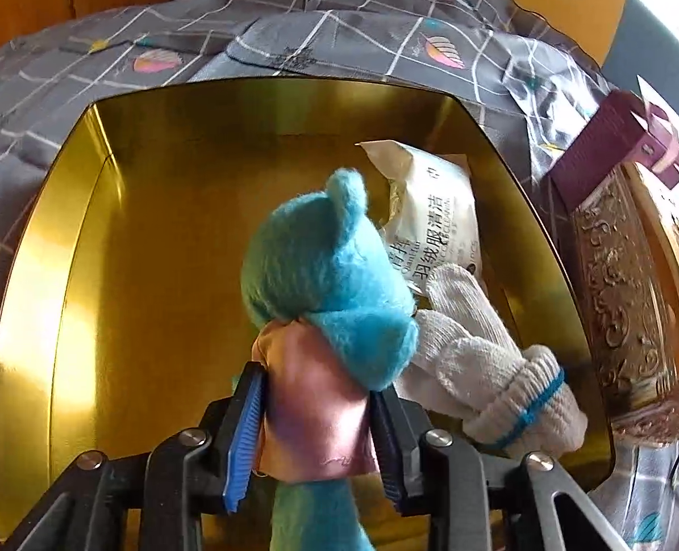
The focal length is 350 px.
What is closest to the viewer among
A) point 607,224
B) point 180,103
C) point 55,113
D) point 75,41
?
point 607,224

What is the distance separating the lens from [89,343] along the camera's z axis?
0.493ft

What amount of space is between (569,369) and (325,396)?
0.139 metres

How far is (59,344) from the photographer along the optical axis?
0.145 metres

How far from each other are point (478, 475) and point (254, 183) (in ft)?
0.691

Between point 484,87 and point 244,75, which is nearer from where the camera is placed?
point 244,75

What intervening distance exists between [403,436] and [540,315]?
138 mm

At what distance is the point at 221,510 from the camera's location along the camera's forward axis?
6.1 centimetres

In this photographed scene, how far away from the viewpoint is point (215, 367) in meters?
0.160

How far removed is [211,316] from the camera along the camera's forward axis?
0.569ft

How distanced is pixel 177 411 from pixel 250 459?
0.085 metres

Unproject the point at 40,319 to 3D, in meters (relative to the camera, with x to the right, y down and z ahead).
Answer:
(-0.155, 0.023, 0.131)

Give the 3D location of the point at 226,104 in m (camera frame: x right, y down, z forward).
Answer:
(-0.078, -0.122, 0.217)

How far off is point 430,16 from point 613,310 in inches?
21.80

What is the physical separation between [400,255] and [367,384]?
96mm

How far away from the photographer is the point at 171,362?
157 mm

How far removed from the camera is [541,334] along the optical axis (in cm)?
17.4

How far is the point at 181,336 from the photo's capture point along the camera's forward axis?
6.49 inches

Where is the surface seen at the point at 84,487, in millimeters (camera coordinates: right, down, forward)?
(-55, 47, 50)

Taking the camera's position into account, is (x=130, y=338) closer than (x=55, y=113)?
Yes

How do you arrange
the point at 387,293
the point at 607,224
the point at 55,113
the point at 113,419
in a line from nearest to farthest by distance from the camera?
1. the point at 387,293
2. the point at 113,419
3. the point at 607,224
4. the point at 55,113

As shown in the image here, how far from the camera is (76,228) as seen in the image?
0.574ft

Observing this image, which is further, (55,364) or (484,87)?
(484,87)
